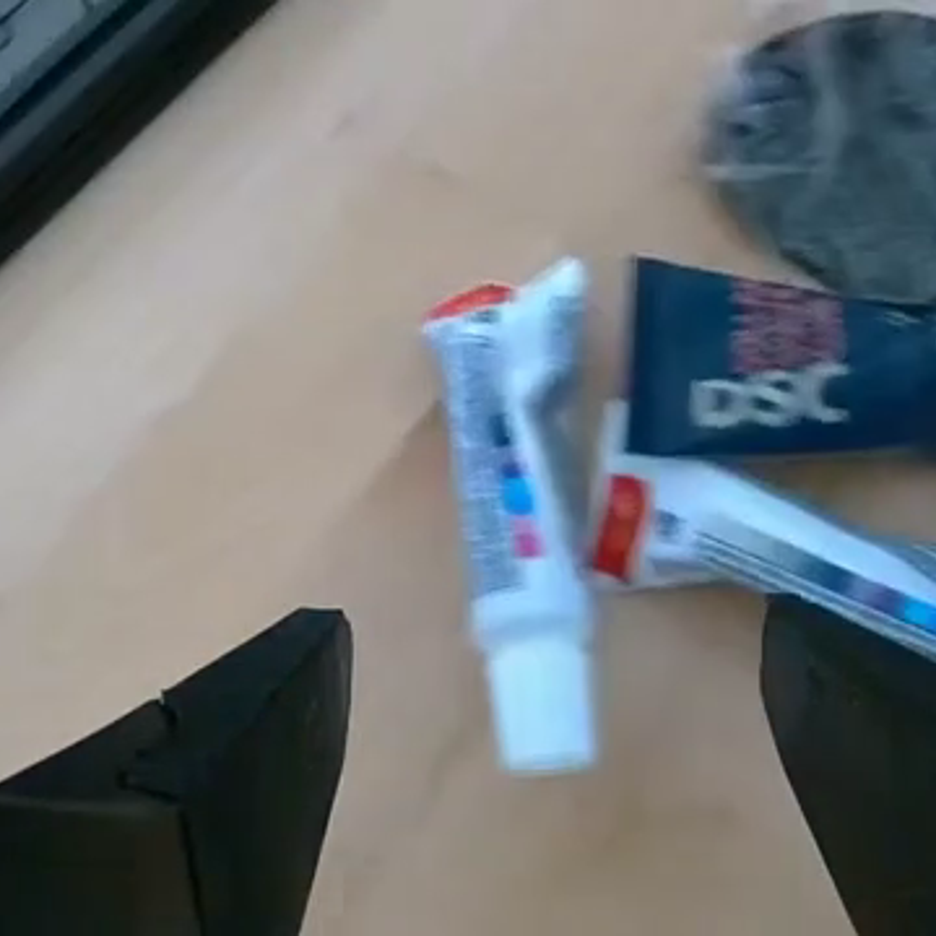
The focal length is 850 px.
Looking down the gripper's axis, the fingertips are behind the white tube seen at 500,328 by 6.2 centimeters.
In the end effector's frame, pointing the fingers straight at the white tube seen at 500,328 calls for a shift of 0.6 centimeters left and 2.7 centimeters up.
